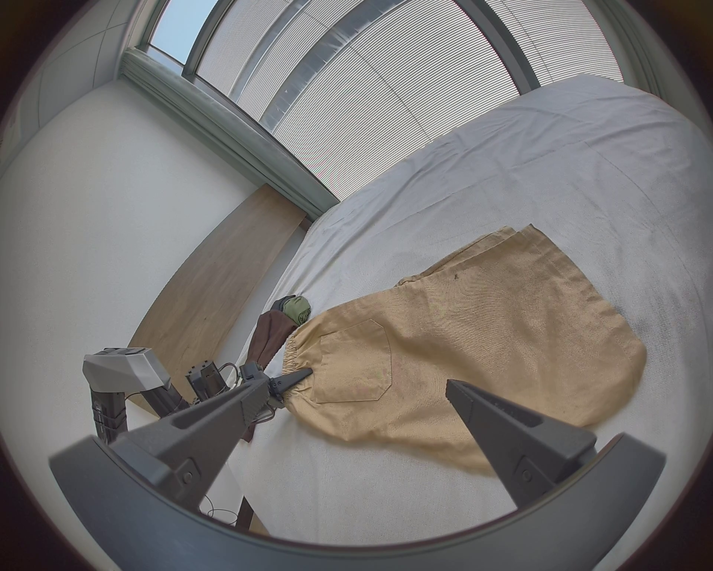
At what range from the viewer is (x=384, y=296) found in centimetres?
30.7

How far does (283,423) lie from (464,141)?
3.283 ft

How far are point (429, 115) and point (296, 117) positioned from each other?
30.95 inches

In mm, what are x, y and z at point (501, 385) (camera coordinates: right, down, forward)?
(149, 102, 153)

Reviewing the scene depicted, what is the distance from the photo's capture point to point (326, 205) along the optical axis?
129.4 cm

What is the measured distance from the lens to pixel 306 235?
4.256 ft

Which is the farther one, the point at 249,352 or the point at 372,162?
the point at 372,162

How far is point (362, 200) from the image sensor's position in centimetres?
89.4

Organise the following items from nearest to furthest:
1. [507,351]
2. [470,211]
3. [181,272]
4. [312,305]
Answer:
[507,351], [470,211], [312,305], [181,272]

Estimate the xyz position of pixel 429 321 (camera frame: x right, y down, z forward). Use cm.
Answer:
(9.4, 4.5, 23.2)

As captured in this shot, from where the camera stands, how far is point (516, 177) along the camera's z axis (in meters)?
0.282

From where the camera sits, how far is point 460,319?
0.215 m

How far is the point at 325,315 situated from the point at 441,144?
841mm

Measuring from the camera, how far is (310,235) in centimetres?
117.6

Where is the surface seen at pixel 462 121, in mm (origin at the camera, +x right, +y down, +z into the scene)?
(576, -885, 751)

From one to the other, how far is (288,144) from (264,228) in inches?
23.70

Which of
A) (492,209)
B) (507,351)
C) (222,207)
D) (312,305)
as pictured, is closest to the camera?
(507,351)

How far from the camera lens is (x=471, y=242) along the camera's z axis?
281mm

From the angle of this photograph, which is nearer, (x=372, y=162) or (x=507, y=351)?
(x=507, y=351)

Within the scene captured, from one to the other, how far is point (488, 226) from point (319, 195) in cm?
119.8

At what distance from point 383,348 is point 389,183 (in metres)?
0.748

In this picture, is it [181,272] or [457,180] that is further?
[181,272]

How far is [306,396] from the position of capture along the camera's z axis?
0.303 metres
